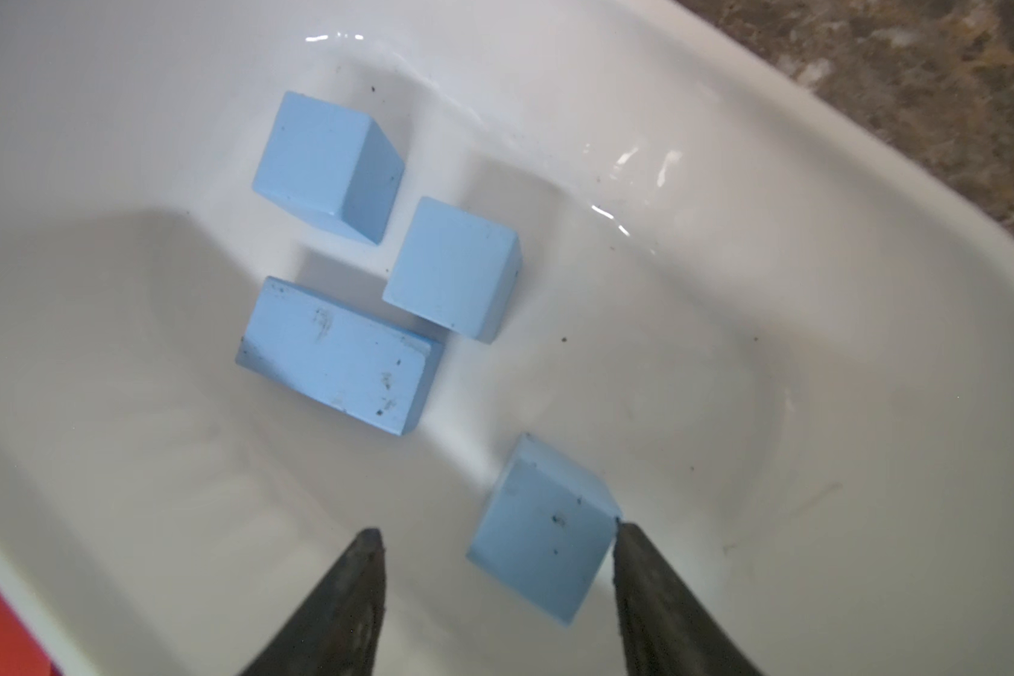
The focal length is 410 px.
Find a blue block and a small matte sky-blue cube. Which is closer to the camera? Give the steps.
Blue block: at (357, 363), depth ≈ 12.8 cm
Small matte sky-blue cube: at (546, 532), depth ≈ 10.4 cm
Comparison: 10.4 < 12.8
Closer to the camera: small matte sky-blue cube
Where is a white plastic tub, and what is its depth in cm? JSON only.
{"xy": [148, 497], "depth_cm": 10.3}
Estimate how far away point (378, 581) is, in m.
0.094
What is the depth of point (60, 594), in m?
0.080
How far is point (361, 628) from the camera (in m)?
0.082
